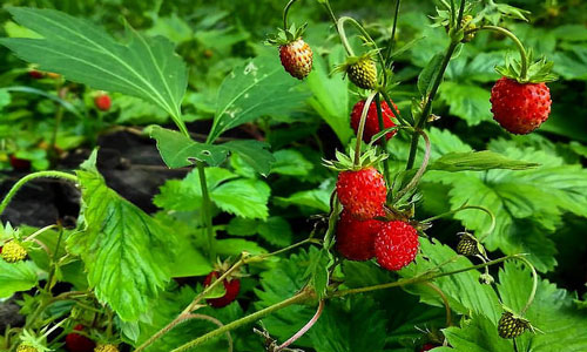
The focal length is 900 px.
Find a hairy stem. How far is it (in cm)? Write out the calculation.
Location: (384, 137)
Edges: (389, 184), (398, 1)
Size in pixels = sqrt((398 - 389)^2 + (184 - 1)^2) = 183 px
Real size: about 4.3 cm
Depth = focal length * real size / size in pixels = 900 * 4.3 / 183 = 21.1 cm
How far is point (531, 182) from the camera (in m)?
0.285
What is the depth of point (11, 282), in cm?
22.6
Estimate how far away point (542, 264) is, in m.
0.261
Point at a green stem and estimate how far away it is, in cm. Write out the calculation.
Location: (417, 278)
Edges: (332, 295), (515, 255)
Size in pixels = sqrt((515 - 332)^2 + (295 - 255)^2) = 187 px
Real size: about 4.5 cm
Depth = focal length * real size / size in pixels = 900 * 4.5 / 187 = 21.7 cm
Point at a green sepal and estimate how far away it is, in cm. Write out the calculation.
Location: (532, 72)
Edges: (496, 67), (558, 76)
Size in pixels = sqrt((558 - 496)^2 + (76 - 67)^2) = 63 px
Real size: about 1.3 cm
Depth = focal length * real size / size in pixels = 900 * 1.3 / 63 = 18.6 cm
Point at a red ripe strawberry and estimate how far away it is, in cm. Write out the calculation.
Location: (520, 105)
Edges: (491, 97), (550, 113)
Size in pixels = sqrt((550 - 491)^2 + (113 - 97)^2) = 61 px
Real size: about 1.3 cm
Depth = focal length * real size / size in pixels = 900 * 1.3 / 61 = 19.2 cm
